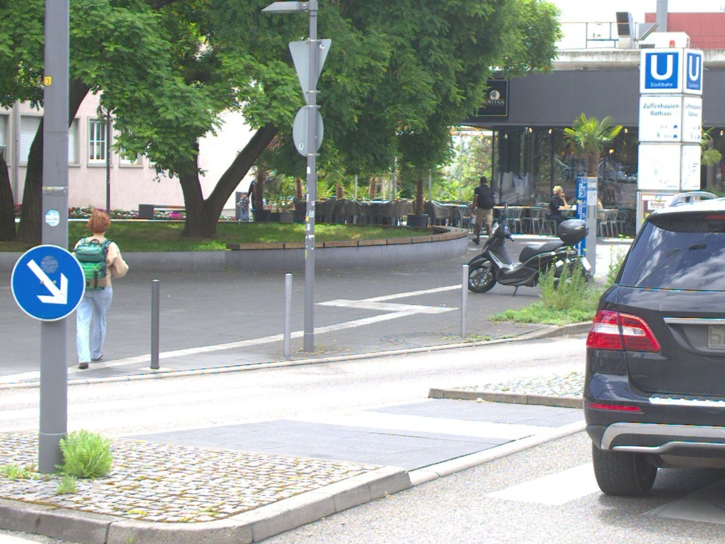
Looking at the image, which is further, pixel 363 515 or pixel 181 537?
pixel 363 515

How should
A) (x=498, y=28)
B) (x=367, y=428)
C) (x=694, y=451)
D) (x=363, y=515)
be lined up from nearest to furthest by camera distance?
(x=694, y=451), (x=363, y=515), (x=367, y=428), (x=498, y=28)

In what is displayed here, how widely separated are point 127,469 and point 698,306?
11.3ft

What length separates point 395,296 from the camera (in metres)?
27.4

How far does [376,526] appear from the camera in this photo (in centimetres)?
899

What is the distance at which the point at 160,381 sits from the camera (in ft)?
57.3

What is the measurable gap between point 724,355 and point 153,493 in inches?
122

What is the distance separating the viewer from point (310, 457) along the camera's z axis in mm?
11820

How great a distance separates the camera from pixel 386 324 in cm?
2364

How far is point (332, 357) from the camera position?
65.5ft

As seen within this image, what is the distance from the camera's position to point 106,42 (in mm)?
25659

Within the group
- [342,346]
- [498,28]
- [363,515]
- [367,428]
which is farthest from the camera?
[498,28]

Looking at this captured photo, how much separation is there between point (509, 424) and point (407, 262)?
2036cm

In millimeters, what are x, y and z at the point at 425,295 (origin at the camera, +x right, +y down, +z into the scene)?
(1005, 377, 27995)

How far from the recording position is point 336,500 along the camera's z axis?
930 centimetres

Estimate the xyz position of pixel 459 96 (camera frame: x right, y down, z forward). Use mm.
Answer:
(1742, -3112, 31203)

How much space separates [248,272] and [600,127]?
17.1 meters

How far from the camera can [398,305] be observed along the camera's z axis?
85.6 ft

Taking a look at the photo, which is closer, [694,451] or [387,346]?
[694,451]

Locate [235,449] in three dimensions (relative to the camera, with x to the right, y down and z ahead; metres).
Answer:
(-0.87, 1.21, 12.02)

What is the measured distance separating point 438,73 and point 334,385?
13739mm

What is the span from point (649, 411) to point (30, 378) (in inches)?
375

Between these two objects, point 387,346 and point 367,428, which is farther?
point 387,346
